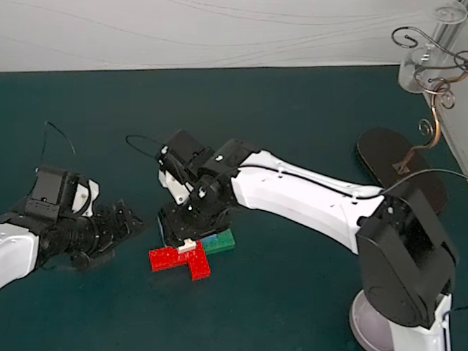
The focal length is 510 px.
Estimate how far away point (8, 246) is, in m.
0.596
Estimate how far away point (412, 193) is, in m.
0.536
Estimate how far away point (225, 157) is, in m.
0.677
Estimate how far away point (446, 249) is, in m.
0.546
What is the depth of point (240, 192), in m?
0.648
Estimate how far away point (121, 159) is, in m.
0.840
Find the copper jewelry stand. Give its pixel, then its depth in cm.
(407, 172), 104.1 cm
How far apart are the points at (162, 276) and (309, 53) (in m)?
0.660
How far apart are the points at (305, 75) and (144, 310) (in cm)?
66.1
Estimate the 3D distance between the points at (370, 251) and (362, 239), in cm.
1.5
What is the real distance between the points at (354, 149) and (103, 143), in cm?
56.2
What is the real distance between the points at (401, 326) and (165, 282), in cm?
44.7
